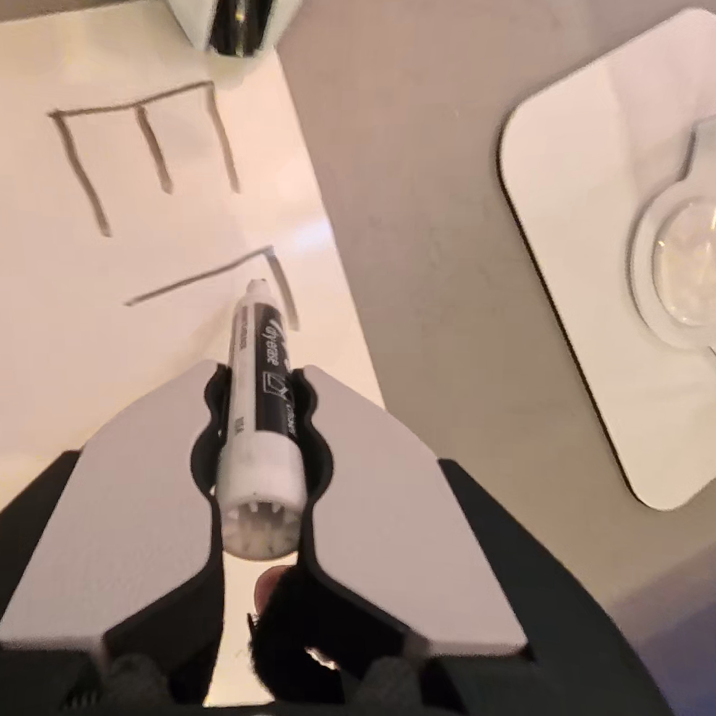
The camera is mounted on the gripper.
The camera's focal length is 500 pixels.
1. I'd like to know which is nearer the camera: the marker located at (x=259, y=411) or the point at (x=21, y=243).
The marker located at (x=259, y=411).
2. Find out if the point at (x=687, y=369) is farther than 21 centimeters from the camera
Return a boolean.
True
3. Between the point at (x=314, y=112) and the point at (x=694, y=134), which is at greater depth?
The point at (x=694, y=134).
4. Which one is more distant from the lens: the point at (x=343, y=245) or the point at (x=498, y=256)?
The point at (x=498, y=256).
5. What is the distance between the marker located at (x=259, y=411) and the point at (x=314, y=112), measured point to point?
15.8 centimeters.
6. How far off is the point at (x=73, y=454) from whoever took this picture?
8.3 centimeters.
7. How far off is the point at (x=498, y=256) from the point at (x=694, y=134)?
13.7 centimeters.
